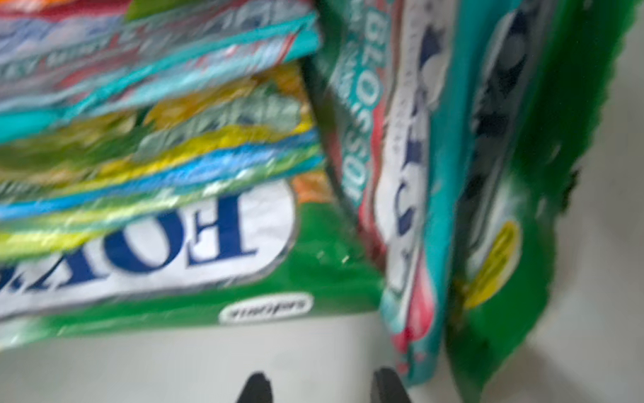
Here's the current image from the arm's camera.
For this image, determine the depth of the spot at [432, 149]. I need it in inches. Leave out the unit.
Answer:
4.2
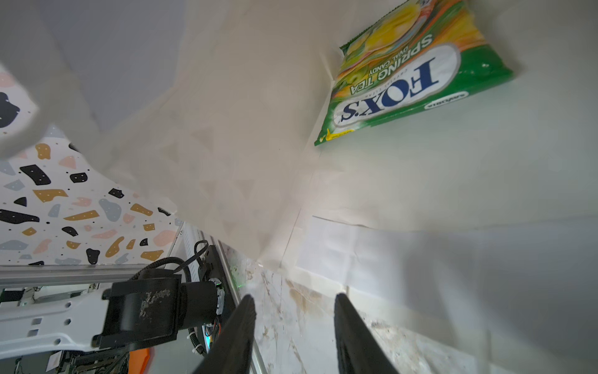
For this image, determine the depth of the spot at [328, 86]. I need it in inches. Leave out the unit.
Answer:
9.4
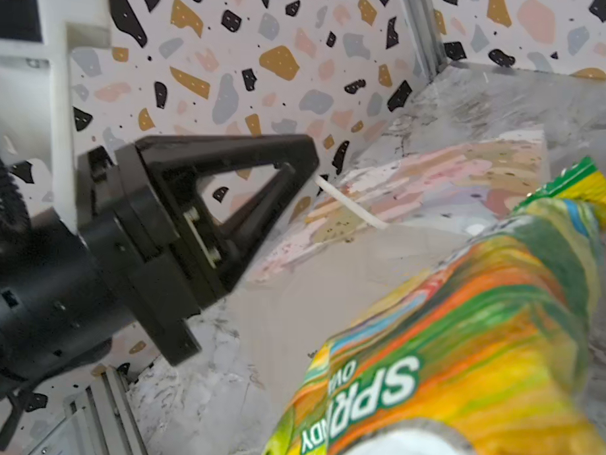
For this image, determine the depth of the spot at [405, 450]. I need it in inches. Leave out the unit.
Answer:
2.8
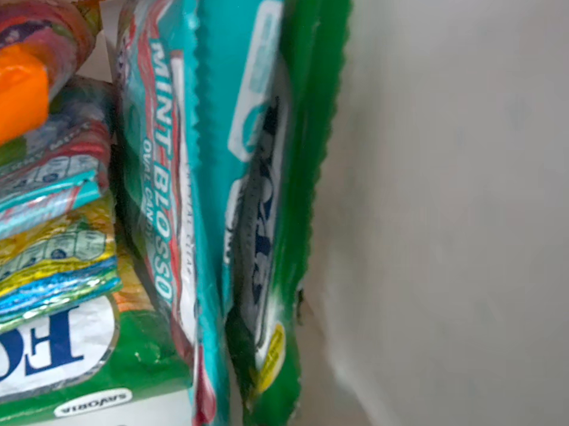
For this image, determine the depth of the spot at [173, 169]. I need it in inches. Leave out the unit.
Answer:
3.6
